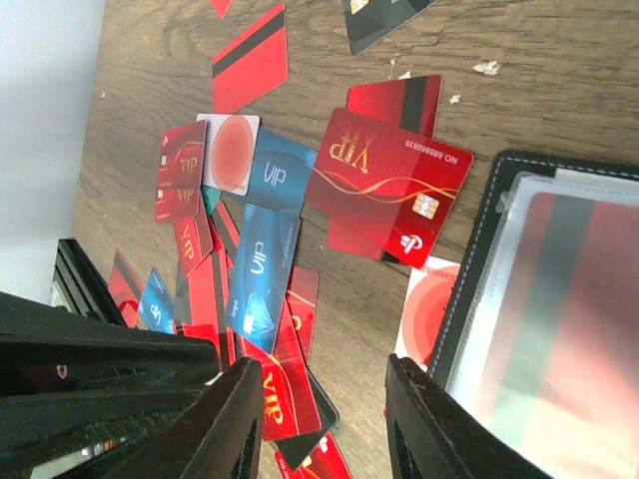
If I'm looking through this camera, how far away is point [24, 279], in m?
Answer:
I'd say 0.617 meters.
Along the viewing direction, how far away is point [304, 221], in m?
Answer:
0.225 meters from the camera.
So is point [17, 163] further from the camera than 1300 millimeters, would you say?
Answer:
No
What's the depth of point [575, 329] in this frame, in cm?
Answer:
Close to 12.1 centimeters.
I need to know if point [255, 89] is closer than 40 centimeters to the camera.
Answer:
Yes
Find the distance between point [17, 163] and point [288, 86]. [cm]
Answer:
The distance is about 51.8 centimeters.
